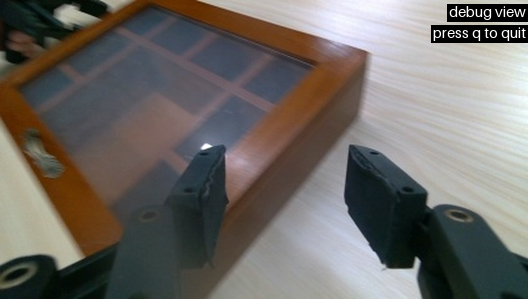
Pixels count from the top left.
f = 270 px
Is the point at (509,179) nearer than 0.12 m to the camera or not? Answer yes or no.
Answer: no
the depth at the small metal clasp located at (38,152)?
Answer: around 0.177 m
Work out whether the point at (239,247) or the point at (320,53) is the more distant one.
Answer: the point at (320,53)
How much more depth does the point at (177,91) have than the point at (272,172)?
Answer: around 0.048 m
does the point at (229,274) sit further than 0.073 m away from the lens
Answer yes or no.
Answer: yes
